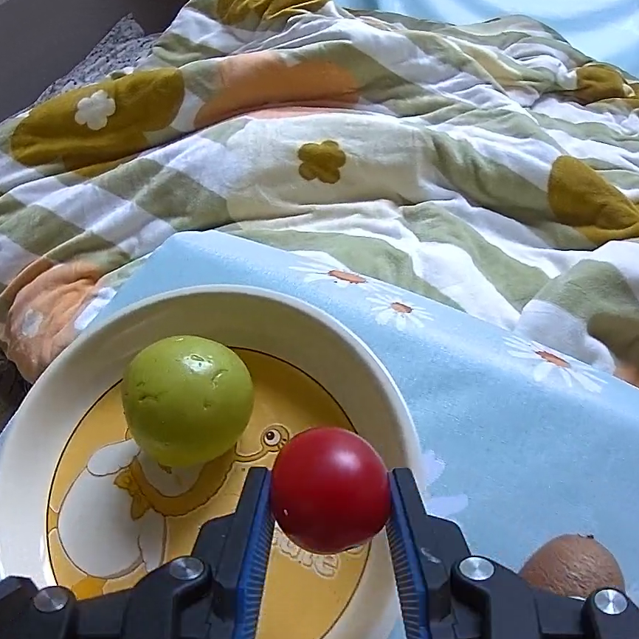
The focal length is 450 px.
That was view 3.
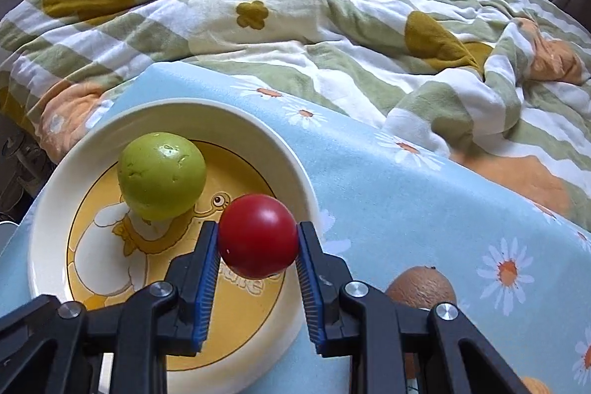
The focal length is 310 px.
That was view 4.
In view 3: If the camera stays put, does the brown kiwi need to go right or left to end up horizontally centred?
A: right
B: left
B

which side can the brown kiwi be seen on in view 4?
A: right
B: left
A

